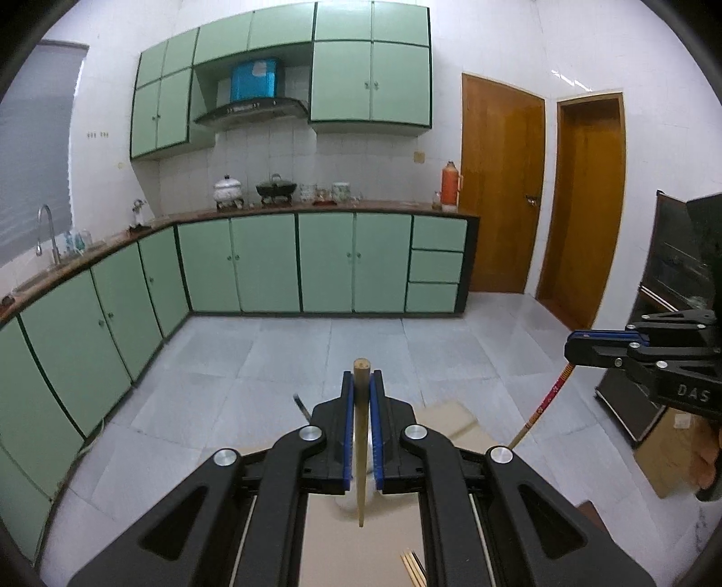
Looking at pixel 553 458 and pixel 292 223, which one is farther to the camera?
pixel 292 223

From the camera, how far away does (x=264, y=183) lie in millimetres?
1771

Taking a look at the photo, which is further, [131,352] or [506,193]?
[506,193]

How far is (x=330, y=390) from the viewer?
1.354 metres

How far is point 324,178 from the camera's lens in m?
2.042

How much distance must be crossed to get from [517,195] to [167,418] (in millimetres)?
3046

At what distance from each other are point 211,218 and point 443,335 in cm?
178.5

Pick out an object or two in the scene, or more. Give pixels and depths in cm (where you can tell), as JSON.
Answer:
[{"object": "dark cabinet", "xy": [677, 271]}, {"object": "grey tiled floor", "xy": [316, 352], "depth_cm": 163.0}, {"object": "white holder", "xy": [348, 501], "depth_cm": 36.5}, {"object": "plain wooden chopstick", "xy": [360, 452]}, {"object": "red patterned chopstick", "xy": [548, 399]}]

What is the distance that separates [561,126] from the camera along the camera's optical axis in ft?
5.226

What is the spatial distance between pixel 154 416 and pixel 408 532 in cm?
134.3

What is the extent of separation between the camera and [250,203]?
2092 mm

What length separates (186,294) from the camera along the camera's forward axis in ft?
6.121

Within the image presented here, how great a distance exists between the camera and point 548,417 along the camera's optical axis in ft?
3.628

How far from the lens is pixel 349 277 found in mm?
1860

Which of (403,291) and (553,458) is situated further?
(403,291)

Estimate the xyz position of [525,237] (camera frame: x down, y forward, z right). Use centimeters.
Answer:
(-67.7, 227.7, 158.5)

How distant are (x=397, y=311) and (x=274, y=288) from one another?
895mm

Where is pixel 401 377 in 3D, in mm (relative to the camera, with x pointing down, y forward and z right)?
(377, 1454, 219)
